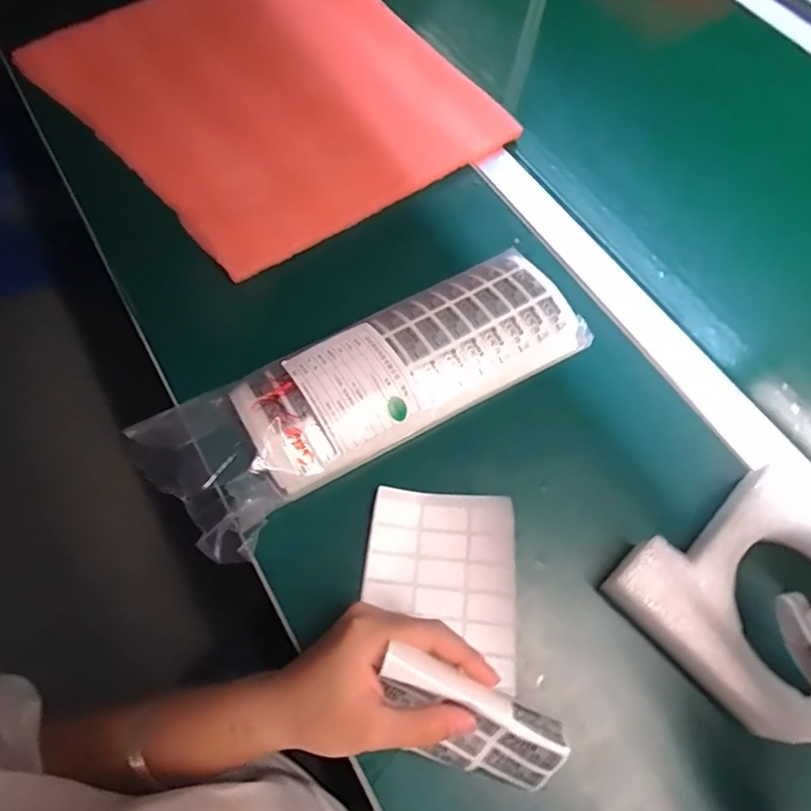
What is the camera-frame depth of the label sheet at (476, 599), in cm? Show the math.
Edges: (428, 492), (496, 779)
Physical span across the view ≈ 17.9 cm
Apparent span = √((496 - 428)² + (779 - 492)²) = 295 px
Focal length ≈ 530 px
Distance from the camera = focal length · physical span / apparent span = 530 · 17.9 / 295 = 32.2 cm
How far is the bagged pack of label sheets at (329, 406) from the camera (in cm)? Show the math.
Edges: (163, 491), (561, 292)
Physical span across the view ≈ 34.3 cm
Apparent span = √((561 - 163)² + (491 - 292)²) = 445 px
Distance from the camera = focal length · physical span / apparent span = 530 · 34.3 / 445 = 40.9 cm
